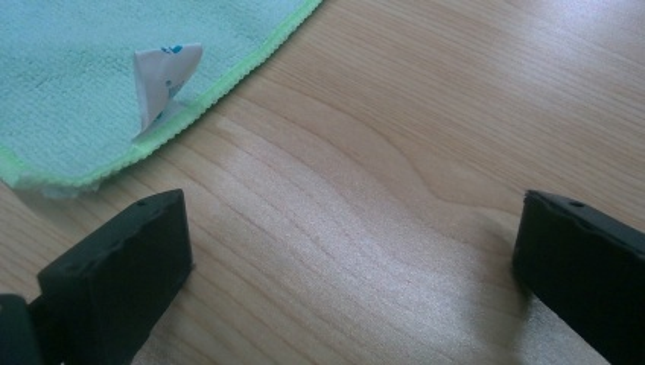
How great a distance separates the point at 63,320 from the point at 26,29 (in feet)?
0.48

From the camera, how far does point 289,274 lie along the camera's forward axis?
0.315 feet

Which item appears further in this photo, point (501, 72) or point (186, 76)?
point (501, 72)

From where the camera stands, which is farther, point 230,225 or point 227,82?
point 227,82

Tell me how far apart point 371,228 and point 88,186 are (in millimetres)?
92

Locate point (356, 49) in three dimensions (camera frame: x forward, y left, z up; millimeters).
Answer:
(135, -14, 54)

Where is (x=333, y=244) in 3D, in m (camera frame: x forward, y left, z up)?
(0.100, -0.004, -0.019)

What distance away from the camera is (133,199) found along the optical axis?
0.349 ft

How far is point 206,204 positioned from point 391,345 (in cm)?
6.9

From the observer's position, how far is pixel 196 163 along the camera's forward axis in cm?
11.2

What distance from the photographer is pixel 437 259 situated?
0.10 metres

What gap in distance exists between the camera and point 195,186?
0.11 m

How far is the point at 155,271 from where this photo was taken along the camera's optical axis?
69 millimetres

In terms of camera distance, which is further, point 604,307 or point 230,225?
point 230,225

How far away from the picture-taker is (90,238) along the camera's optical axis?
62 mm

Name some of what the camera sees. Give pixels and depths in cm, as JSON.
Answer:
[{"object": "white label", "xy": [163, 81], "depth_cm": 10.3}]

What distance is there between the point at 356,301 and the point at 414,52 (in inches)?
3.93

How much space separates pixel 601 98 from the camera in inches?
4.91
